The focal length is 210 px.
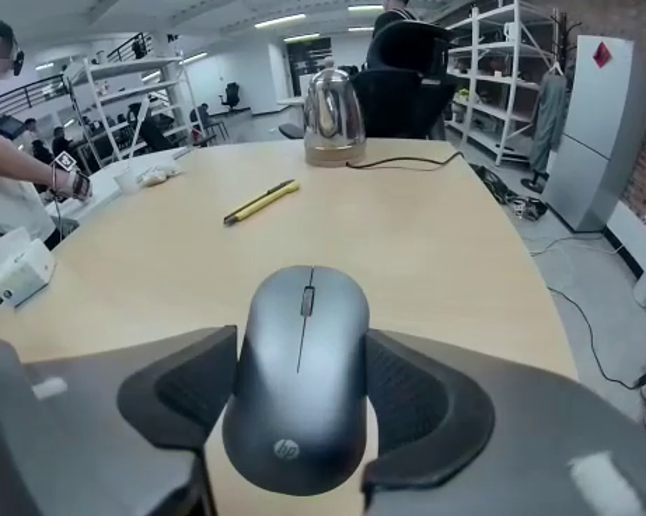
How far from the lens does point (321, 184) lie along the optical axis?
1.327 ft

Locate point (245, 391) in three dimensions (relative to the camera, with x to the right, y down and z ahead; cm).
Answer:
(-3.3, 6.1, 8.5)

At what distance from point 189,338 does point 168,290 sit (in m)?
0.221

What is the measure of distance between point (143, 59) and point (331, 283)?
13.866ft

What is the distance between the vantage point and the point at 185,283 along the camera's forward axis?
24.5 cm

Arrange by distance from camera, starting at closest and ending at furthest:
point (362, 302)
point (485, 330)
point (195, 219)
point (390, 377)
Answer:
point (390, 377)
point (362, 302)
point (485, 330)
point (195, 219)

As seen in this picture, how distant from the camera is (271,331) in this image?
0.095 metres

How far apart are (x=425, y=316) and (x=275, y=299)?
164 mm

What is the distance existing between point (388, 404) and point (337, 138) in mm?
465

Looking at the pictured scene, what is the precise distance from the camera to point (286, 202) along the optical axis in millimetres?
366

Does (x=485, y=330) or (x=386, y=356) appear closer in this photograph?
(x=386, y=356)

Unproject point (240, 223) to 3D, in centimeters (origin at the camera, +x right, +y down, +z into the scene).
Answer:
(-13.6, -5.5, 32.9)

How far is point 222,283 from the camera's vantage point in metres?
0.243

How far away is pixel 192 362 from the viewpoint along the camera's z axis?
63mm

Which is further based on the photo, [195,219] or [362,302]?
[195,219]

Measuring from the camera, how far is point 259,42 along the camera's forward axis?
3.642 m

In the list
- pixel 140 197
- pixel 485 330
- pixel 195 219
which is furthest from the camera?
pixel 140 197

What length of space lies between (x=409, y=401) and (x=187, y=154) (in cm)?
99.1

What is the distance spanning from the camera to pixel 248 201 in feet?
1.242

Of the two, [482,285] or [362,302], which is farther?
[482,285]

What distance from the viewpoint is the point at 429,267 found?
0.798 ft

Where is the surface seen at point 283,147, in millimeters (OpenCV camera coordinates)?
(-121, -348, 605)

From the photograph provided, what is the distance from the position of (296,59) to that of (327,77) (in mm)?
6093
